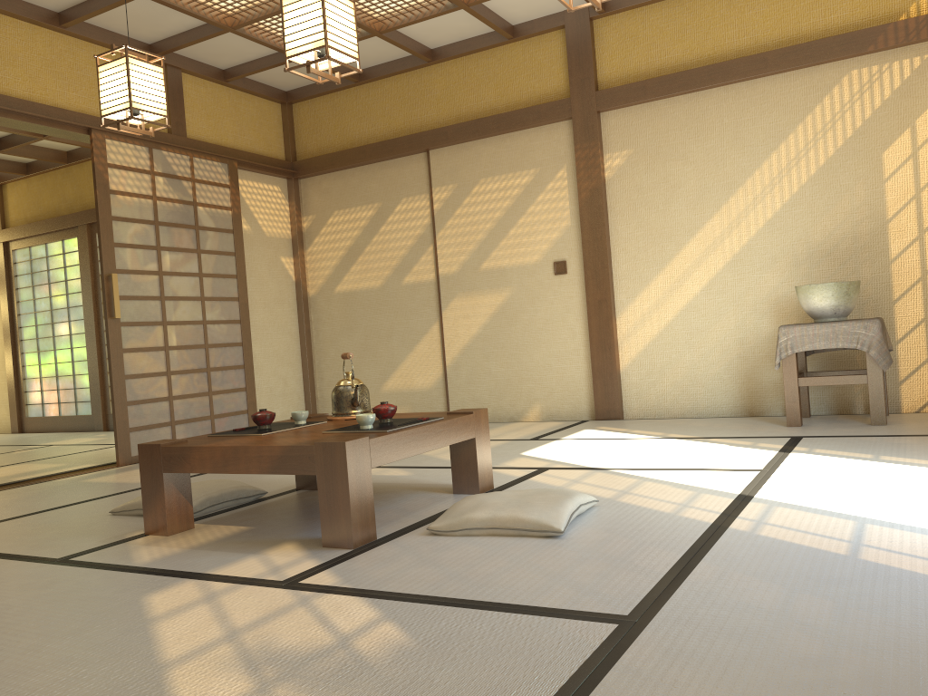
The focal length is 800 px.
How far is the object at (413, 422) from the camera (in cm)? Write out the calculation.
Edges: (397, 423), (431, 419)
True span: about 13.2 cm
Apparent span = sqrt((431 - 397)^2 + (423 - 419)^2) = 34 px
Distance = focal length * true span / apparent span = 800 * 13.2 / 34 = 310.6 cm
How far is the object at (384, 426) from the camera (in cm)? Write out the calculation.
Edges: (334, 431), (439, 417)
True span: about 41.2 cm
Apparent span = sqrt((439 - 334)^2 + (431 - 417)^2) = 106 px
Distance = focal length * true span / apparent span = 800 * 41.2 / 106 = 310.9 cm
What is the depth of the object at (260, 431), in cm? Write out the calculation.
Edges: (220, 436), (324, 420)
True span: about 44.5 cm
Apparent span = sqrt((324 - 220)^2 + (436 - 420)^2) = 105 px
Distance = focal length * true span / apparent span = 800 * 44.5 / 105 = 339.0 cm
